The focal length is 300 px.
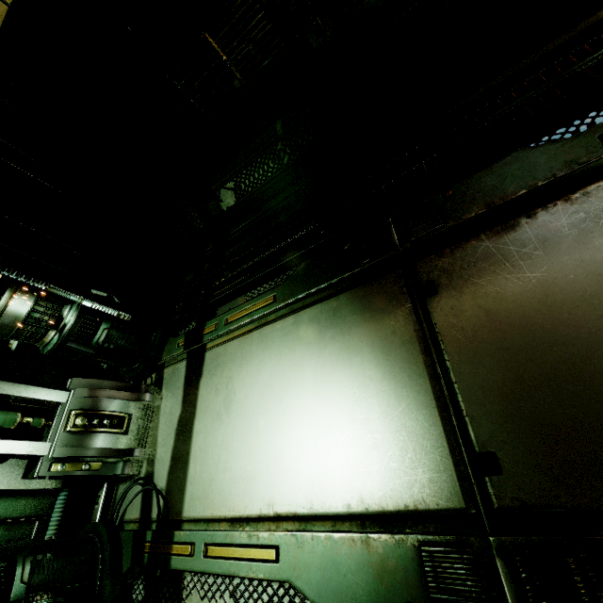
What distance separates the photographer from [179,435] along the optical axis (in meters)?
2.69

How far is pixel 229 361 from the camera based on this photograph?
2.70m

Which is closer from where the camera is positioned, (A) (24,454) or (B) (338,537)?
(B) (338,537)

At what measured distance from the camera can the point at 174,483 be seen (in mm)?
2479

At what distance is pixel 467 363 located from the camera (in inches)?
60.7

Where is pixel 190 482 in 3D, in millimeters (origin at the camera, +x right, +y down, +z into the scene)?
(-871, 1428, 2373)

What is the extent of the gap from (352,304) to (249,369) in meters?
1.03

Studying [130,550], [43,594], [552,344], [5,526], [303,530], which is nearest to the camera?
[552,344]

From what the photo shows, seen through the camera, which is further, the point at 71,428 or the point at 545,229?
the point at 71,428

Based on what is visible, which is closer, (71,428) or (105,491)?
(71,428)

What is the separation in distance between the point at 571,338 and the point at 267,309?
196 centimetres

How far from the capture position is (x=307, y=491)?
1775 mm

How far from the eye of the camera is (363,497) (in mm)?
1582

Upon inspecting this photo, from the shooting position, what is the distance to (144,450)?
279cm

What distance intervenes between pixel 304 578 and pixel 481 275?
1.86 meters

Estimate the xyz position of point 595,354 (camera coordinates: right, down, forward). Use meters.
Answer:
(1.24, 0.22, 1.26)

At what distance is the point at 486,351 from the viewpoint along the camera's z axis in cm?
151

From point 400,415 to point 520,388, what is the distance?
57 centimetres

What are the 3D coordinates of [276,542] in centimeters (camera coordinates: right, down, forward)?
(-14, 137, 172)

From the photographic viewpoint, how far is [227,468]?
2.21m

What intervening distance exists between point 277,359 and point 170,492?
4.69 ft

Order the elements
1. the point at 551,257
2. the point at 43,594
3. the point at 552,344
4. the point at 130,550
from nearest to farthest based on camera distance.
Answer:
the point at 552,344
the point at 551,257
the point at 43,594
the point at 130,550

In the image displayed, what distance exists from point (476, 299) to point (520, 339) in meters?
0.29
